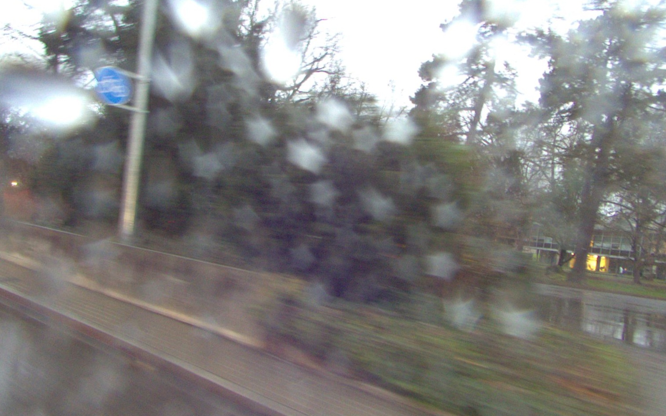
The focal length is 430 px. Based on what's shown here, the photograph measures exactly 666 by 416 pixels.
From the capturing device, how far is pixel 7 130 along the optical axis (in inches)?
830

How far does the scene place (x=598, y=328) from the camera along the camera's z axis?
23.2 feet

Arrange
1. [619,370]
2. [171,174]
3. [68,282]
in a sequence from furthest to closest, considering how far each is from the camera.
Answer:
[171,174]
[68,282]
[619,370]

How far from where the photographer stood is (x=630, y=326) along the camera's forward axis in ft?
35.5

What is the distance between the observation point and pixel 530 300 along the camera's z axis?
783 centimetres

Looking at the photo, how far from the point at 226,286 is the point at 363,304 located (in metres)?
1.82

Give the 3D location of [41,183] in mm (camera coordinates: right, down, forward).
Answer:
(-7657, -628, 11223)

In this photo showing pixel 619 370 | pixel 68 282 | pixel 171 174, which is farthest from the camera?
pixel 171 174

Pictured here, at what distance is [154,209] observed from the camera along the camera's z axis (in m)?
9.05

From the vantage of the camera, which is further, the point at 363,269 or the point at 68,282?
the point at 68,282

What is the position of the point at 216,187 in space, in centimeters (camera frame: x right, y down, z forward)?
(-258, -45, 963)

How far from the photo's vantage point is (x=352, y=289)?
5.91 m

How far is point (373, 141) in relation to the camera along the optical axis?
5.91m

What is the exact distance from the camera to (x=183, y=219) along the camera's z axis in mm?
9130

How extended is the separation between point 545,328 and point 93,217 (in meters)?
9.48

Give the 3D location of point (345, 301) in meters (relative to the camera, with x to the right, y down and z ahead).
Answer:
(0.18, 1.23, 5.90)

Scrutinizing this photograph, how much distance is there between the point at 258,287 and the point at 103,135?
24.7 feet

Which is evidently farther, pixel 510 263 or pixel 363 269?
pixel 510 263

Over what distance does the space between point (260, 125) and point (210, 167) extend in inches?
131

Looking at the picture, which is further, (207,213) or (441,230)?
(207,213)

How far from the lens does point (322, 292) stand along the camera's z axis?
6.04m

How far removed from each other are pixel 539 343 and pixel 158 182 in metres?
7.75

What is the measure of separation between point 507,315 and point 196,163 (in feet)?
22.3
